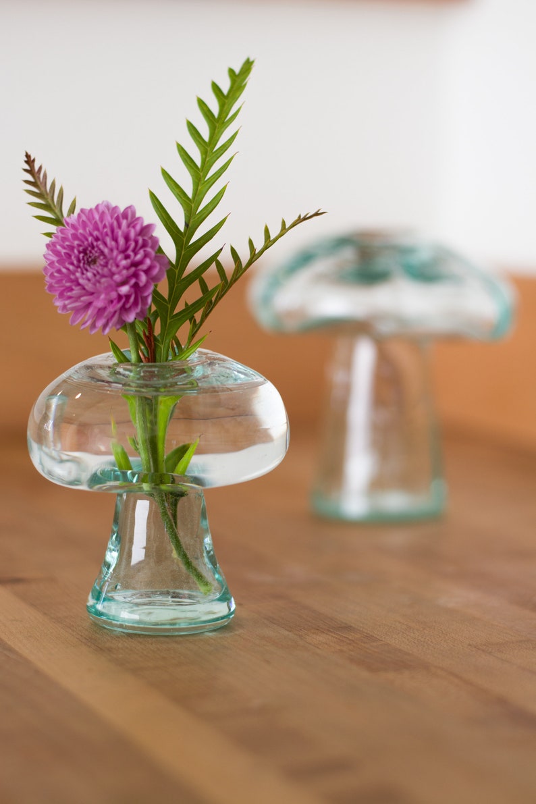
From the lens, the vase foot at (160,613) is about 733 mm away.
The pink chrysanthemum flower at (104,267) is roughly 50 mm across.
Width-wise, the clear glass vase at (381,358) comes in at 145 mm.
